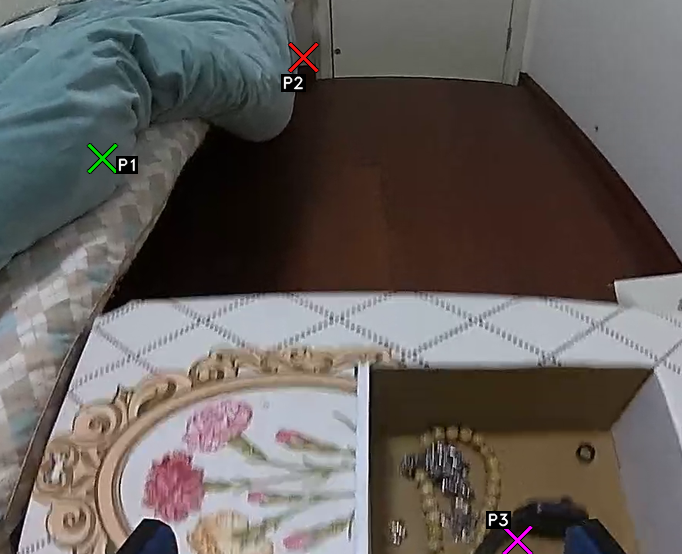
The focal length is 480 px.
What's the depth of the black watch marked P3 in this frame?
8.9 inches
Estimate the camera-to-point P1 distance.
18.2 inches
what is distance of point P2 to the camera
79.0 inches
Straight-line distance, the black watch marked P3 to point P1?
20.4 inches
